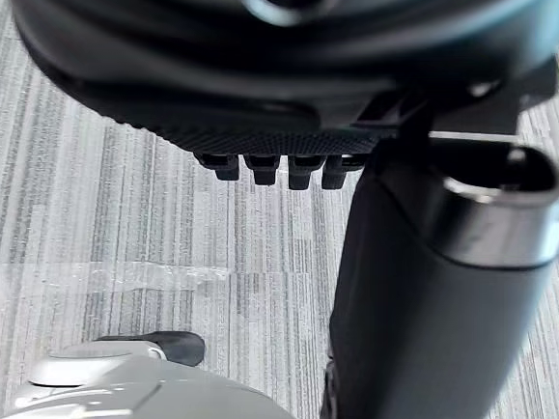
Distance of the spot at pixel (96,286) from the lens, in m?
The spot at pixel (96,286) sits about 0.544 meters away.
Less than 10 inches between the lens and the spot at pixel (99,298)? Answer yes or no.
no
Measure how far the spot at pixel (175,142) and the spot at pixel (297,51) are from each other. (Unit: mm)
My estimate is 50 millimeters.
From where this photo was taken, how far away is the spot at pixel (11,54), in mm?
The camera is 609 millimeters from the spot at pixel (11,54).
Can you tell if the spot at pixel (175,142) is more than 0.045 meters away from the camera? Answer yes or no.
yes
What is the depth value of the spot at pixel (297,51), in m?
It's about 0.042 meters away.
